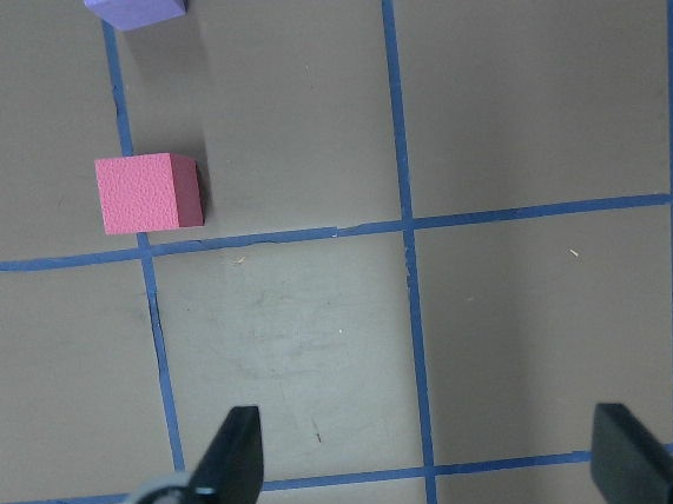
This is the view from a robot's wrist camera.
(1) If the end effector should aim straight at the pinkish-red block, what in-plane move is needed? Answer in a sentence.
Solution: Adjust 20.6cm left and 5.1cm up.
